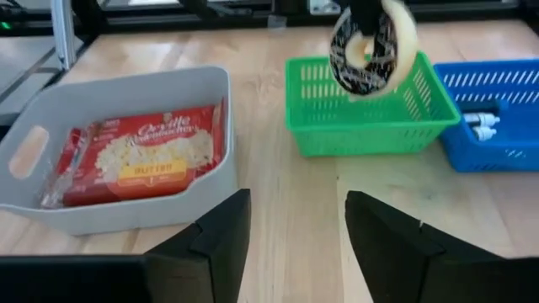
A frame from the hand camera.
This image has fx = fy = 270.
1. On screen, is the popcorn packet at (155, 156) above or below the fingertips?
above
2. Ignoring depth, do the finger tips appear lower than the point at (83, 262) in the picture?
no
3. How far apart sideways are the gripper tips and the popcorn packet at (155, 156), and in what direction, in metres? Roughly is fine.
left 0.12 metres
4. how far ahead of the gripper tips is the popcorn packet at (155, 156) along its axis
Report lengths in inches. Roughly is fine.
approximately 5 inches
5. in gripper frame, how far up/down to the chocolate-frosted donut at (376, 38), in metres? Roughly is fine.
up 0.07 metres
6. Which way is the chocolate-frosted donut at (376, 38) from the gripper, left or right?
right
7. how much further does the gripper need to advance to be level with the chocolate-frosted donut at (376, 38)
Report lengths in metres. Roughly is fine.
approximately 0.14 metres
